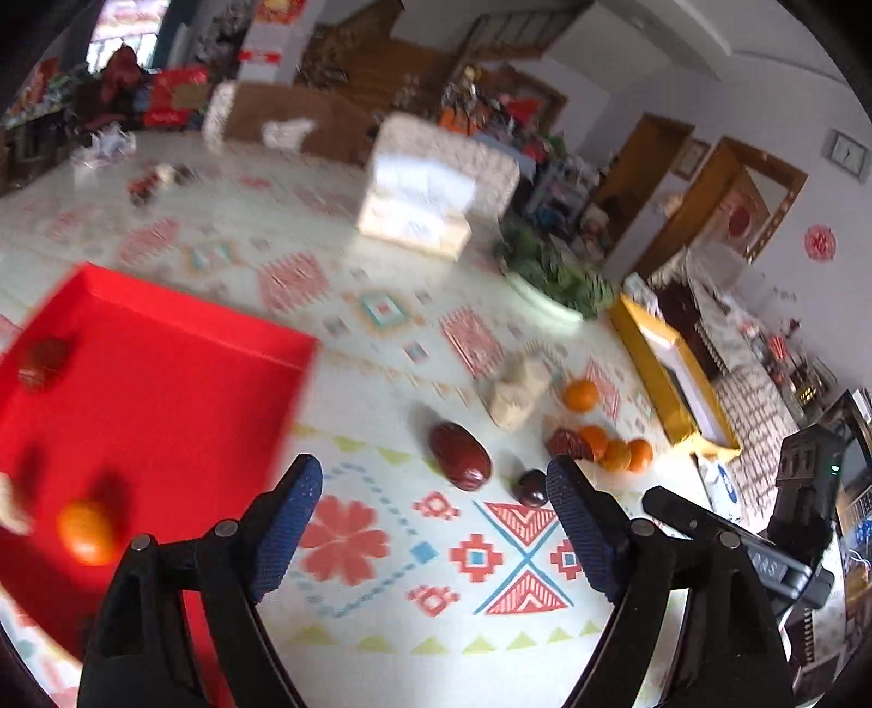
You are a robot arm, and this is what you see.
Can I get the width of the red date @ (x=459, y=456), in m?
around 0.031 meters
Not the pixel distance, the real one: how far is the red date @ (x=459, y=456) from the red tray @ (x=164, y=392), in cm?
around 19.8 centimeters
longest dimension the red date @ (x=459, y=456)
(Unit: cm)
around 5.2 centimeters
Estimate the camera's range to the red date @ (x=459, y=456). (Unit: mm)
around 203 millimeters
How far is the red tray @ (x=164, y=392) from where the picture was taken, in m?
around 0.164 meters
